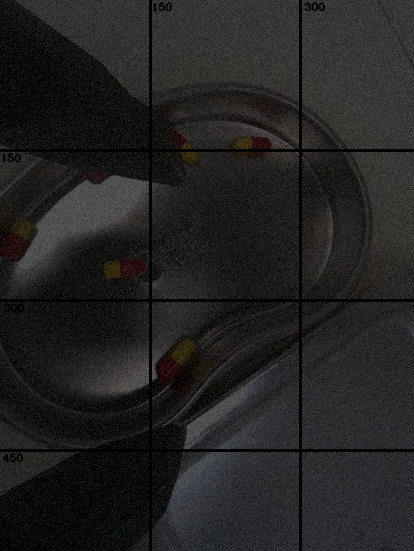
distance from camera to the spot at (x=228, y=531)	16.2 cm.
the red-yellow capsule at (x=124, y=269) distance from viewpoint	15.7 cm.
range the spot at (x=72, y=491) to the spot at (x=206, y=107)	16.5 cm.
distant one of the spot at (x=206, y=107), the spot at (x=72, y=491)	The spot at (x=206, y=107).
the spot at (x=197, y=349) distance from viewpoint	16.4 cm.
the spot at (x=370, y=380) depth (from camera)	18.3 cm.
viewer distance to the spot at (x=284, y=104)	16.9 cm.
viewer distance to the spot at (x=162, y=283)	16.4 cm.
